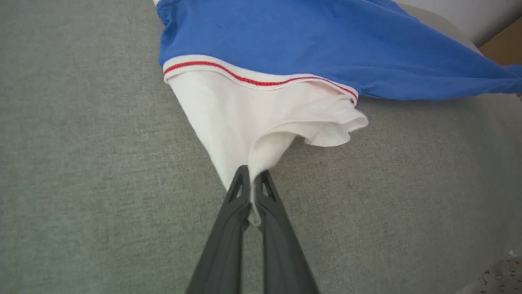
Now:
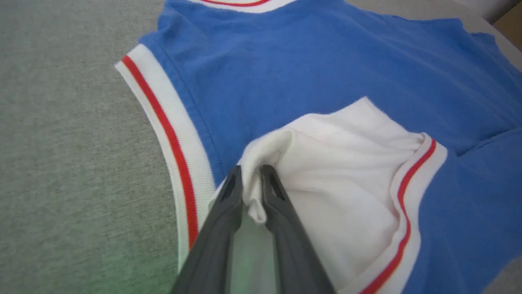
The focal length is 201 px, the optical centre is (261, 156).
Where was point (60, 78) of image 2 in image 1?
[118, 12]
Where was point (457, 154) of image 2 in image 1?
[379, 96]
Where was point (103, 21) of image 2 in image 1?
out of view
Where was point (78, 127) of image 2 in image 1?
[128, 37]
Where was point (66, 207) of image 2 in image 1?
[119, 72]
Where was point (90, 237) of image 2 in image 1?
[131, 87]
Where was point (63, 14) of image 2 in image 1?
out of view
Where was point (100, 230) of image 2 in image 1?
[137, 86]
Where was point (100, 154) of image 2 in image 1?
[140, 52]
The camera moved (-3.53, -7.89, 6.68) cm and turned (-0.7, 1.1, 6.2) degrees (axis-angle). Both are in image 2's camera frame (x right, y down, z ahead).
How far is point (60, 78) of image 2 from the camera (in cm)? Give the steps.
Same point in image 1: (118, 12)
Lens distortion: too large to triangulate
Depth ≈ 11.4 cm
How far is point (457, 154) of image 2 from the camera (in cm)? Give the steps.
Same point in image 1: (379, 96)
Lens distortion: too large to triangulate
Depth ≈ 14.8 cm
